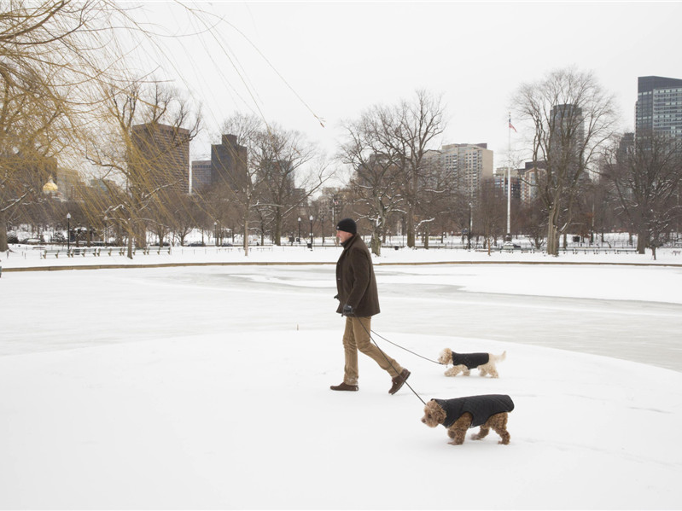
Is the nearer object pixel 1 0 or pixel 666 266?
pixel 1 0

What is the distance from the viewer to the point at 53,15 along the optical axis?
3.13 meters

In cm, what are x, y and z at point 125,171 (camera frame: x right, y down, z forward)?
(-140, -54, 354)

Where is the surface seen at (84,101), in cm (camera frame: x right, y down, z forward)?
(-155, -93, 333)

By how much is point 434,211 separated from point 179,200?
4903cm

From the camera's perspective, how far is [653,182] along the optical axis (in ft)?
175

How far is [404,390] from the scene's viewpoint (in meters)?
5.85

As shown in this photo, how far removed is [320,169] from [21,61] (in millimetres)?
49474

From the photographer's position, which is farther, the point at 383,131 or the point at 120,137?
the point at 383,131

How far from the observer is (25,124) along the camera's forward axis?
3397 mm

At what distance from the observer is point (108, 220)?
3.92 metres

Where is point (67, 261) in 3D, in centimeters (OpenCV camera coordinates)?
(-1757, 39, 3535)

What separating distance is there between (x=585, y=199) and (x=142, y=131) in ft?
249

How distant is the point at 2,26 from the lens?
10.4 feet

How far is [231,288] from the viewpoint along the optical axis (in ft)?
65.2

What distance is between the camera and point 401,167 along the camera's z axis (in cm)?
4893

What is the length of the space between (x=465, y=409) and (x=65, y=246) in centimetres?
6643

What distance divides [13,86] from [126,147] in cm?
73

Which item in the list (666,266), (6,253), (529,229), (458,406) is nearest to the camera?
(458,406)

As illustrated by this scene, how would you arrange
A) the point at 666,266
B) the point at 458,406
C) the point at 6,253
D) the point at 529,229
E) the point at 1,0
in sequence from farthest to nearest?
the point at 529,229 > the point at 6,253 > the point at 666,266 > the point at 458,406 > the point at 1,0

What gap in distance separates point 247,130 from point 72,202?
177 cm

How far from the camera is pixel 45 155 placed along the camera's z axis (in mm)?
3487

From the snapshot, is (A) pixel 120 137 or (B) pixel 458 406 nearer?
(A) pixel 120 137
